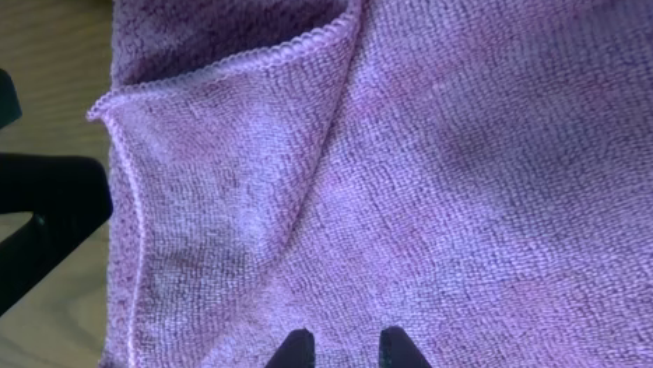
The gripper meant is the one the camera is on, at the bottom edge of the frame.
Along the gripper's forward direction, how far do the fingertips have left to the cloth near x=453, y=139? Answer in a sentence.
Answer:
Projected onto the approach axis, the distance from the fingertips to the cloth near x=453, y=139 comes to 1.8 inches.
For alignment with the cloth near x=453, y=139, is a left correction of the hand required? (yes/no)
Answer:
no
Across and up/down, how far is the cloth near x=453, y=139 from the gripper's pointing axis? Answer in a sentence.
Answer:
The in-plane displacement from the gripper axis to the cloth near x=453, y=139 amounts to 1.2 inches to the right and 1.3 inches up.
